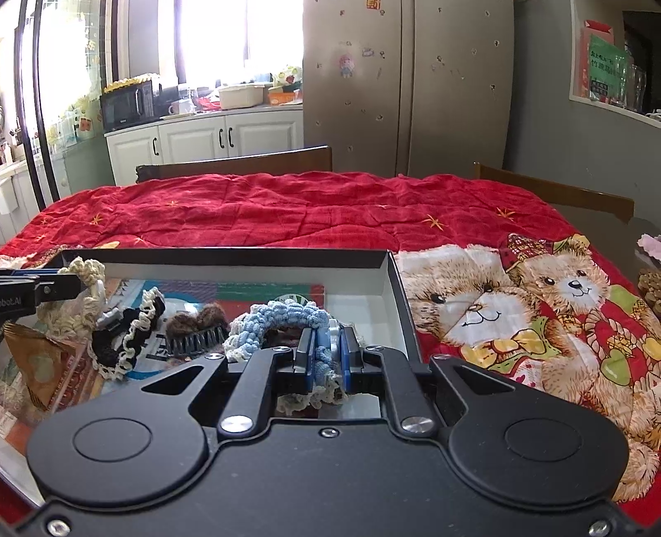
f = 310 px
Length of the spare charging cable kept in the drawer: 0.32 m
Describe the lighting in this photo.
Bright daylight comes through the window at the back and overexposes it, while the table is still clearly lit.
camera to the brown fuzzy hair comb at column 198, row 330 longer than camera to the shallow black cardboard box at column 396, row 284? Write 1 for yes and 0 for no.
0
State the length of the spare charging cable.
The spare charging cable is 0.32 m long.
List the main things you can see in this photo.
A black gripper, a shallow box of hair accessories, a red bear-print cloth on a table, wooden chairs, white cabinets, a microwave and a large fridge are in view.
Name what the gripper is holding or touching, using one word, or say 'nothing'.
Scrunchie
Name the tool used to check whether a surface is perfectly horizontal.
A spirit level
